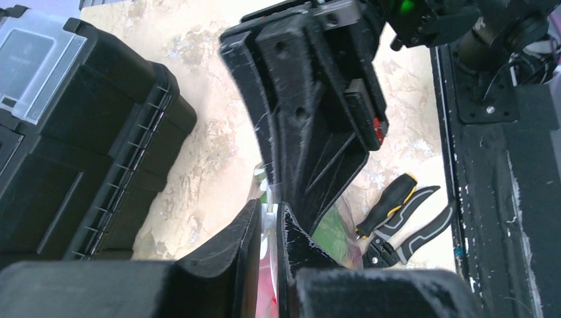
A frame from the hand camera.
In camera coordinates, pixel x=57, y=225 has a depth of 30.9cm.
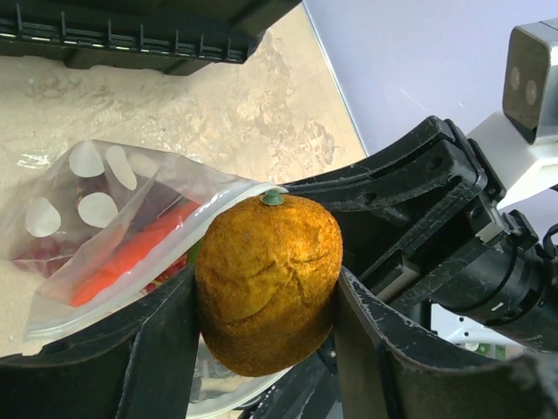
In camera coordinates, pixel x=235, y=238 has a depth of 11.6cm.
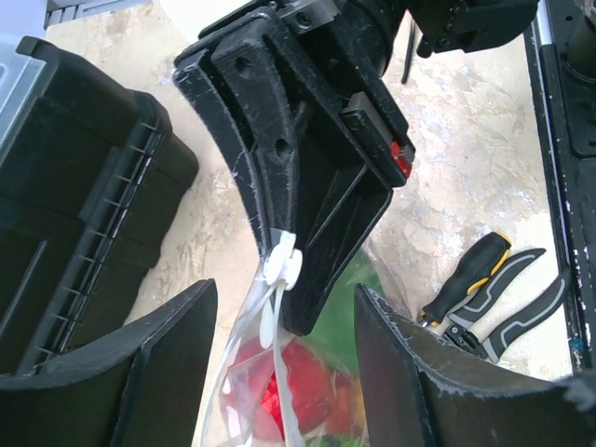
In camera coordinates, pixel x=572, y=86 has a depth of 38.4cm.
